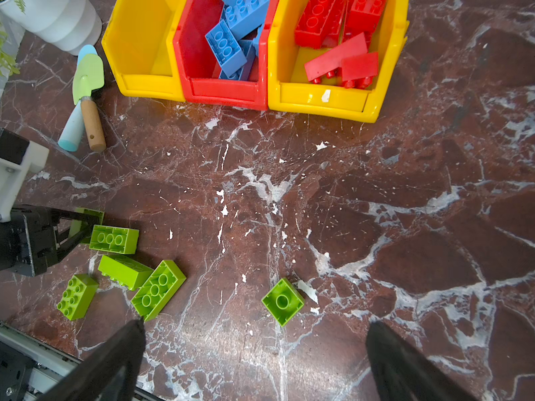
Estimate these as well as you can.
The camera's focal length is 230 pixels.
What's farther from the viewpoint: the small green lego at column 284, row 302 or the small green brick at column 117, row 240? the small green brick
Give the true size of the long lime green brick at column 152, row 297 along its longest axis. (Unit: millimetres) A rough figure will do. 71 mm
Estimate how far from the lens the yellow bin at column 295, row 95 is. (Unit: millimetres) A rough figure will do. 252 mm
